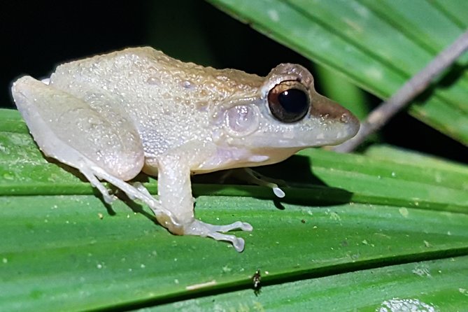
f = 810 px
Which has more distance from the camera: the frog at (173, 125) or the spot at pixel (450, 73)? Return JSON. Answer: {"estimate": "spot at pixel (450, 73)"}
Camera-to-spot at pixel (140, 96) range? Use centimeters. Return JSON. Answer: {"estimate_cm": 8.4}
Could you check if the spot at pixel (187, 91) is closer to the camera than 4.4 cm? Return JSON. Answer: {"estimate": false}
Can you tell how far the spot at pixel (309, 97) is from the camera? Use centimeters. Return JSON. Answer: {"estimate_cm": 8.2}
